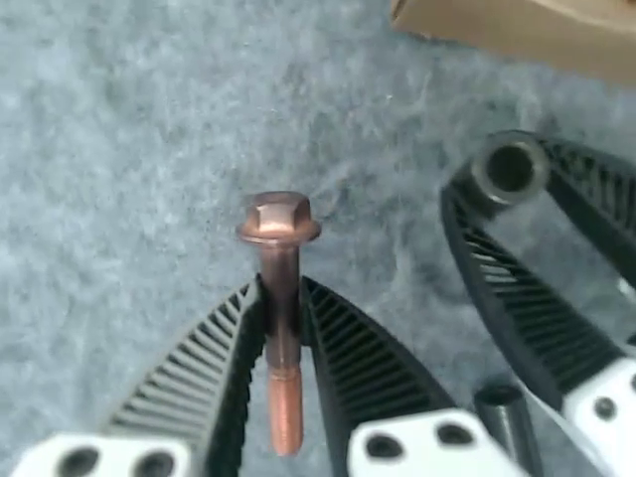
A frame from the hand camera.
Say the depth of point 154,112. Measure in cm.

16.5 cm

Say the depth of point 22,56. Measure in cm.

16.3 cm

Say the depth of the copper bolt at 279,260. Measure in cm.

11.0 cm

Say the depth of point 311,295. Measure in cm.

11.4 cm

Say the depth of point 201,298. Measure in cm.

16.5 cm

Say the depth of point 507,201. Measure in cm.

10.8 cm

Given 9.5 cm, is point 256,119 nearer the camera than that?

no

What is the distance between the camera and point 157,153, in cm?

16.5 cm

